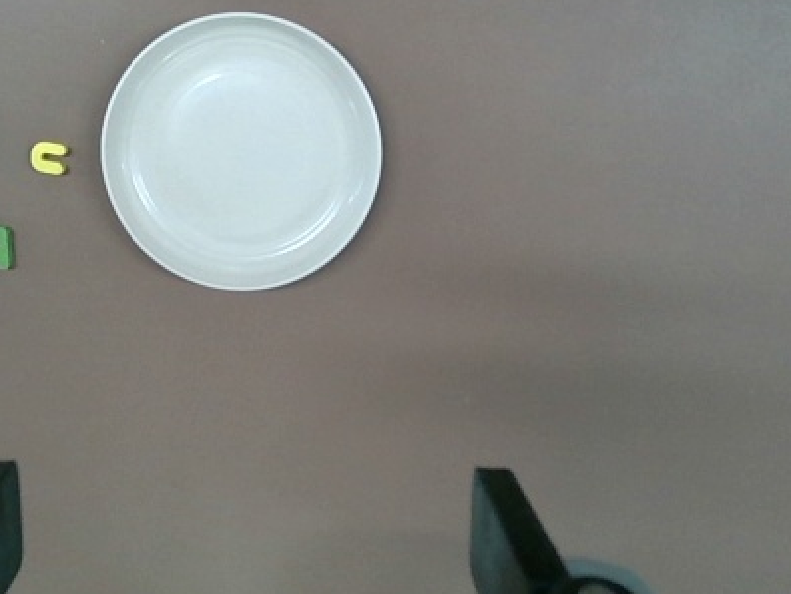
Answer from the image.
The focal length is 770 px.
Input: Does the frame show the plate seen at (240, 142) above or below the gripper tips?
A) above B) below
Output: A
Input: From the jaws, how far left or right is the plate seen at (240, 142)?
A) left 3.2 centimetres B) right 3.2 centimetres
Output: A
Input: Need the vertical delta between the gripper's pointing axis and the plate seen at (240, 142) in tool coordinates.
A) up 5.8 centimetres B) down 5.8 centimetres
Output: A
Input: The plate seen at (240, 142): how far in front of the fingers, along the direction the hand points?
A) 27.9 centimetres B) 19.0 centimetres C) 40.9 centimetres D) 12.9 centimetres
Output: C
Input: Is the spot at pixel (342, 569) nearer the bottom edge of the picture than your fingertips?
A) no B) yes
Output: B
